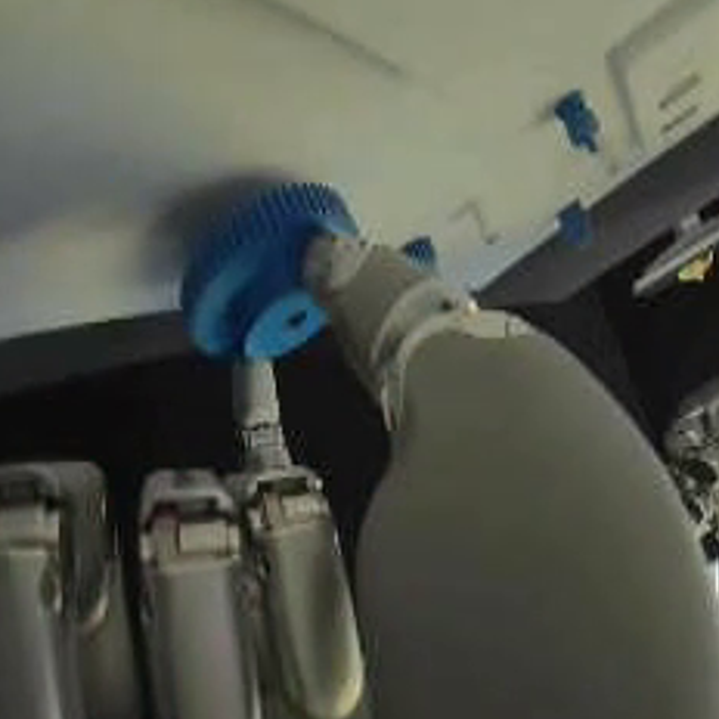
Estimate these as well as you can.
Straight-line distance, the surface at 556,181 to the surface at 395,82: 15.6 cm.
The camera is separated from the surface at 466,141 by 15.9 cm.
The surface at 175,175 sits 10.9 cm from the camera.
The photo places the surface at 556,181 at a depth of 22.9 cm.
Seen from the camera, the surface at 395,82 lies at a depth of 11.7 cm.
